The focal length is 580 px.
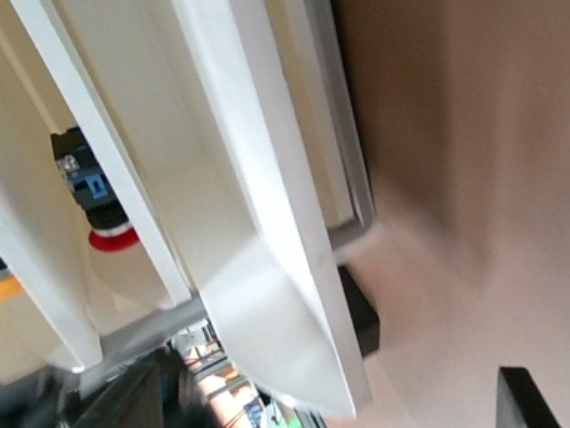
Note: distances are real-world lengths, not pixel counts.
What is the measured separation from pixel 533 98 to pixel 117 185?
0.242 m

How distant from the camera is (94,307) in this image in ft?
1.337

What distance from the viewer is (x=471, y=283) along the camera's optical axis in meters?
0.330

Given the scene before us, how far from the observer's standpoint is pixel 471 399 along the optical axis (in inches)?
16.13

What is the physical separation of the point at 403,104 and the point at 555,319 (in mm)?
140

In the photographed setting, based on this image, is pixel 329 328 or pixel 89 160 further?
pixel 89 160

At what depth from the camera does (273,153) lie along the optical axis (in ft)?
0.722

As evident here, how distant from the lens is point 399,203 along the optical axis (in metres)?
0.384

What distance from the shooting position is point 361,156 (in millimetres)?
410

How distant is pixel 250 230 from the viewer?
1.530ft

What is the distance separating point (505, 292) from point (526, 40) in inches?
5.72

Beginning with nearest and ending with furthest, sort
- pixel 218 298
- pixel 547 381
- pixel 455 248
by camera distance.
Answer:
pixel 547 381 → pixel 455 248 → pixel 218 298

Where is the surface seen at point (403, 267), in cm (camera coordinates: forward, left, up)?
(42.8, -8.9, -4.0)

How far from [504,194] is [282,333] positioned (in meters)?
0.180

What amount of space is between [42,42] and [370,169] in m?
0.220

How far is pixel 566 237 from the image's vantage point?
0.228 m

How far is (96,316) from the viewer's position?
0.407 metres

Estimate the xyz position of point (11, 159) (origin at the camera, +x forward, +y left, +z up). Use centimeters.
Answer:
(36.8, 16.3, 3.4)

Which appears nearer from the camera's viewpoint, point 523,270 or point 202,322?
point 523,270

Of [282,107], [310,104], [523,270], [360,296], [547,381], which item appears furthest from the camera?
[360,296]

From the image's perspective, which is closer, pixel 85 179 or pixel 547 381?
pixel 547 381

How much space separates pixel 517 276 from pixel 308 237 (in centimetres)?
11.3

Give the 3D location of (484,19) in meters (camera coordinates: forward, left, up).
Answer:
(0.219, -0.080, 0.078)
